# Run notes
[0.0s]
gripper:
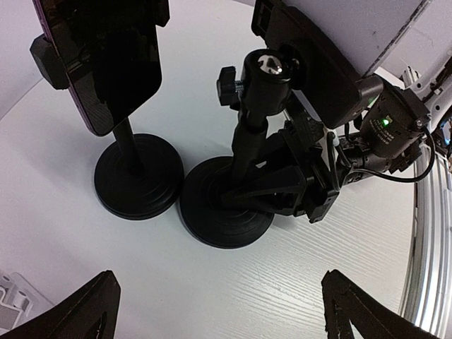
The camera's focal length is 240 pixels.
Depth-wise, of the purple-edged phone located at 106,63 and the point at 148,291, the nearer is the purple-edged phone located at 106,63.
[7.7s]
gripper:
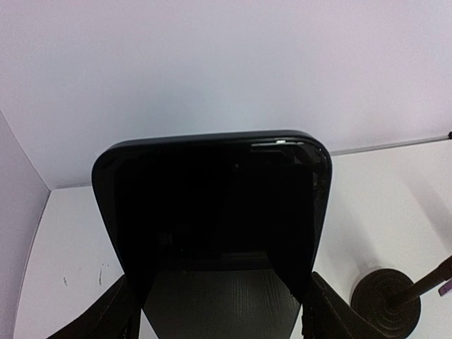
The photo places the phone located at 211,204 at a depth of 7.1 cm.
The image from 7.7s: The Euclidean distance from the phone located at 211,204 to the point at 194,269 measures 2.8 cm.
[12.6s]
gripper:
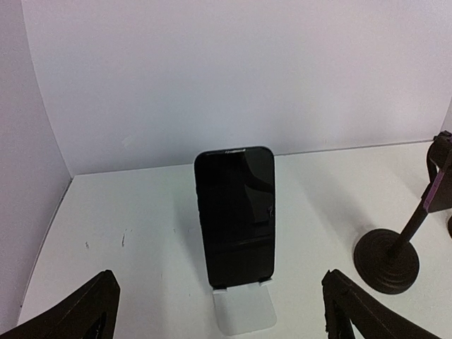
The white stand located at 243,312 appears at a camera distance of 24.6 cm.
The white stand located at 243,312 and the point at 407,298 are 23.1 cm apart.
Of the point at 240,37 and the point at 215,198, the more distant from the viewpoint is the point at 240,37.
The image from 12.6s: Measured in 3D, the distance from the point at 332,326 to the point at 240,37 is 43.2 cm.
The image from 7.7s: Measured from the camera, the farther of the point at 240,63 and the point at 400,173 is the point at 400,173.
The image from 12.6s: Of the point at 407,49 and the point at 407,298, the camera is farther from the point at 407,49.
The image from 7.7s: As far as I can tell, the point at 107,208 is 7.3 cm from the camera.
